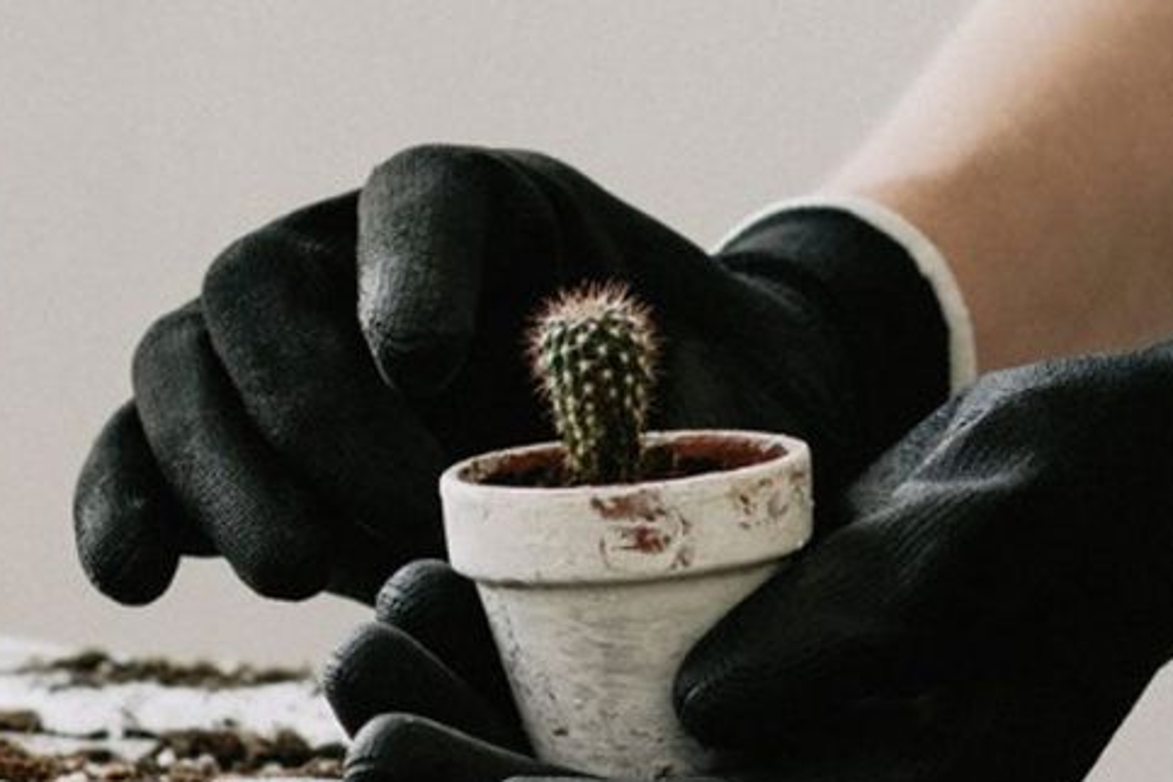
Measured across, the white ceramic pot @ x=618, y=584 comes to 65 mm.
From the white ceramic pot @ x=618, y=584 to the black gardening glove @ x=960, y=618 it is 60 mm.
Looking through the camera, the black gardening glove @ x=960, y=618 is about 981 mm away.
